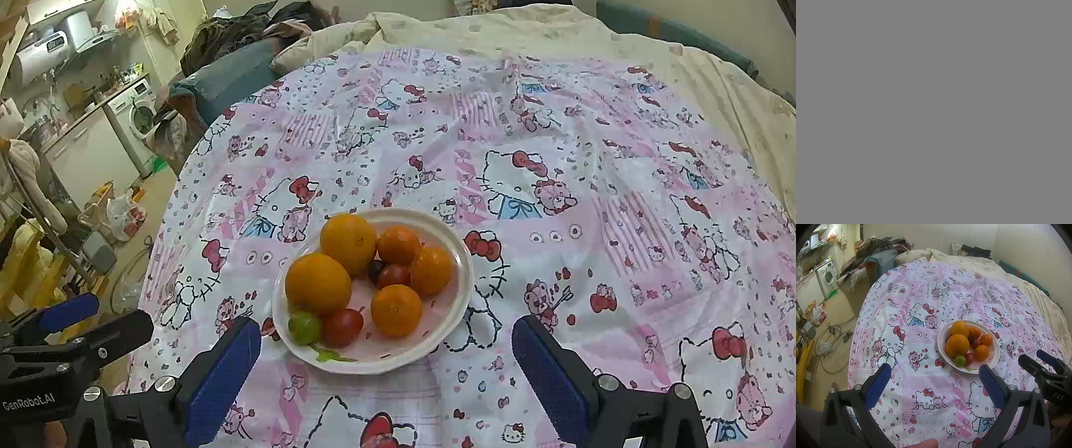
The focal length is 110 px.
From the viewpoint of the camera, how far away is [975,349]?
0.288 meters

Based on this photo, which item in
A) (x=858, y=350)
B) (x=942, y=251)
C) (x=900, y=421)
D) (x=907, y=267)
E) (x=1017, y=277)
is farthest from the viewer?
(x=942, y=251)

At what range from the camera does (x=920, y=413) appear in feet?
0.584

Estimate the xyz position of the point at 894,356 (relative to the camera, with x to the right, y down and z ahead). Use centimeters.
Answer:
(-10.2, 5.4, 25.0)

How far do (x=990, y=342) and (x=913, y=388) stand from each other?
25.7cm

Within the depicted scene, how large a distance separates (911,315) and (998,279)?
94.9cm

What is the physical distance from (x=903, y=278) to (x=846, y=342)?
2.990 ft

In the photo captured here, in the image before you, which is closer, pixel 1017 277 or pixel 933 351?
pixel 933 351

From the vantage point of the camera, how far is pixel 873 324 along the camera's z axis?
1.055ft

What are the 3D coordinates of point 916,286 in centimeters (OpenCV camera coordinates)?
(-8.9, -23.5, 47.7)

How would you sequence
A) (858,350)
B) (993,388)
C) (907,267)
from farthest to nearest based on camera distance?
(907,267) > (858,350) > (993,388)

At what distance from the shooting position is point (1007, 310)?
44.0 cm

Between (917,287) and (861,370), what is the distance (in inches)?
16.70

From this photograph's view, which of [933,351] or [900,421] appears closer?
[900,421]

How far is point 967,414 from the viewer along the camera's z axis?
0.184 metres

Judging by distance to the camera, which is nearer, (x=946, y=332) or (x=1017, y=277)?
(x=946, y=332)

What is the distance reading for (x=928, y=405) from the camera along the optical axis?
0.191 meters

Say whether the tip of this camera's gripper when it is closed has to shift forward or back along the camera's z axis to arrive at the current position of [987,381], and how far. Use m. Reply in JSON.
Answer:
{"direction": "back", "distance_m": 0.048}

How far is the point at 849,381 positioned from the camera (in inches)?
8.85

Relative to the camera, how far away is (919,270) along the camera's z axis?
583 mm

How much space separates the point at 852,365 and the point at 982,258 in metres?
1.594

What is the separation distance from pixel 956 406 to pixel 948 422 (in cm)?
4.4

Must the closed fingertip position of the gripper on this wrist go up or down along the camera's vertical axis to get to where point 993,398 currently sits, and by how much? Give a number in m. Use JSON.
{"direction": "down", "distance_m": 0.019}

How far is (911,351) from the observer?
278 mm

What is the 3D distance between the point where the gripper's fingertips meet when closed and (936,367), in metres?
0.139

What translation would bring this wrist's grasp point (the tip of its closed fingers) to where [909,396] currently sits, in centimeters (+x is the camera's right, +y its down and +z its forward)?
(-5.4, 9.9, 6.7)

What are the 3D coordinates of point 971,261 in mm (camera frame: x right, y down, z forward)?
(443, -887, 1014)
